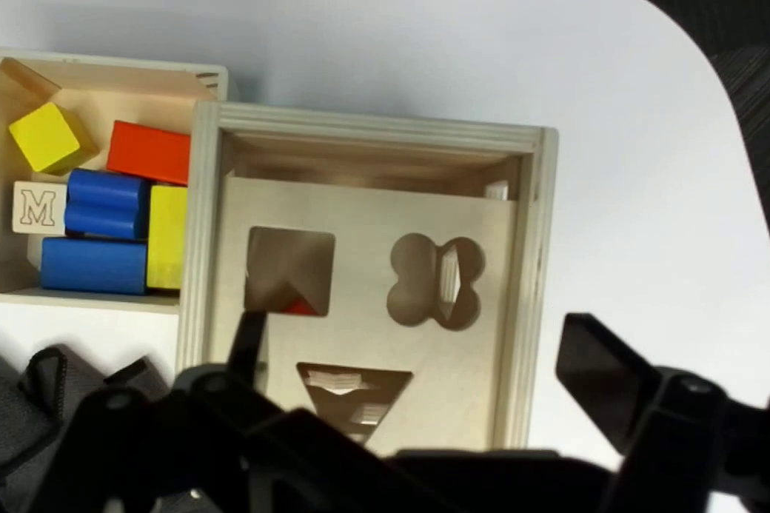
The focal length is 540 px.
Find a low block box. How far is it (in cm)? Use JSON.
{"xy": [98, 60], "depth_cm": 28.2}
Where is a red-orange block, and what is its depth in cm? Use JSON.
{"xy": [148, 153], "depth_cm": 31.0}
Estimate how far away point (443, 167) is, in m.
0.211
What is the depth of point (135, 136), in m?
0.309
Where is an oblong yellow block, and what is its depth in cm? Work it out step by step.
Pixel: (168, 236)
Endpoints: (162, 289), (169, 186)
Apparent size = sqrt((169 - 162)**2 + (289 - 186)**2) = 103 px
Actual size ~ 5.9 cm
Depth = focal length * actual size / apparent size = 540 * 5.9 / 103 = 30.9 cm
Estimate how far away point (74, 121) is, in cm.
32.4
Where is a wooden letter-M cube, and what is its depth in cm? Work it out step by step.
Pixel: (39, 208)
Endpoints: (12, 208), (64, 210)
Apparent size = sqrt((64 - 12)**2 + (210 - 208)**2) = 52 px
Actual size ~ 2.9 cm
Depth = focal length * actual size / apparent size = 540 * 2.9 / 52 = 30.1 cm
